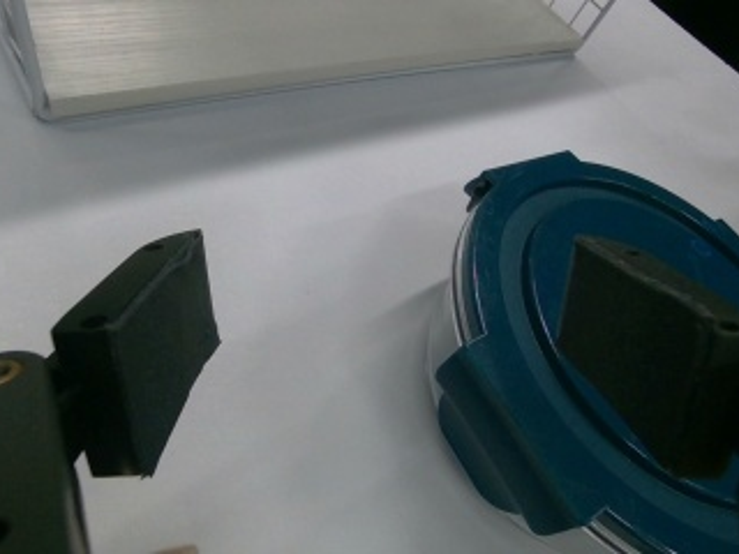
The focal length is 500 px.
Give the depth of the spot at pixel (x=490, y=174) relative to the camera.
17.9 cm
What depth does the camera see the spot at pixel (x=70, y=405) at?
6.9 cm
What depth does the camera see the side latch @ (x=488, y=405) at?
13.2 cm
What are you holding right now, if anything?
Nothing
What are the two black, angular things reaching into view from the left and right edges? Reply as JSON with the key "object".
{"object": "gripper fingers"}
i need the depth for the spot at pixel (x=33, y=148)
19.7 cm
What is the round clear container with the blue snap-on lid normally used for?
It is normally used for storing food.
